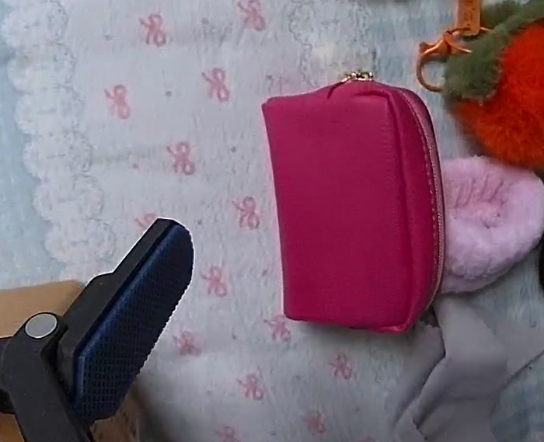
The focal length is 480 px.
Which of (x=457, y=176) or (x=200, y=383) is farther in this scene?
(x=200, y=383)

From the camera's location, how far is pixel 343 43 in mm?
214

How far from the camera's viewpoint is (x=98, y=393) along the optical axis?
84 mm

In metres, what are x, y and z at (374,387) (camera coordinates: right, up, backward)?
(0.050, -0.093, -0.249)

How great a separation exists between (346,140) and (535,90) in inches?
3.29

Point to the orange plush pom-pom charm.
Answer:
(528, 102)

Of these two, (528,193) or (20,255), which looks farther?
(20,255)

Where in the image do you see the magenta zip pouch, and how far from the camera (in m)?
(353, 207), 0.176 m

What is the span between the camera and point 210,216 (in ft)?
0.741

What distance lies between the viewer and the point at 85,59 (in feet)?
0.675

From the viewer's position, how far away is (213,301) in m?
0.234

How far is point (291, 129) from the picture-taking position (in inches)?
7.23

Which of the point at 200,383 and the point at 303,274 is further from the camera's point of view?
the point at 200,383

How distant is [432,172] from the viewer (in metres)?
0.173

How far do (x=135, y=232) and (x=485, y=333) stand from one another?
0.176 meters

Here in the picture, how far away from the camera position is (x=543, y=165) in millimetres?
191

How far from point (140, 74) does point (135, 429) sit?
0.561 feet

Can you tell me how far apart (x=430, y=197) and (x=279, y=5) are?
11.5cm

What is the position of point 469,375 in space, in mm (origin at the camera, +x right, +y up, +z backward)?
(92, -83, -219)
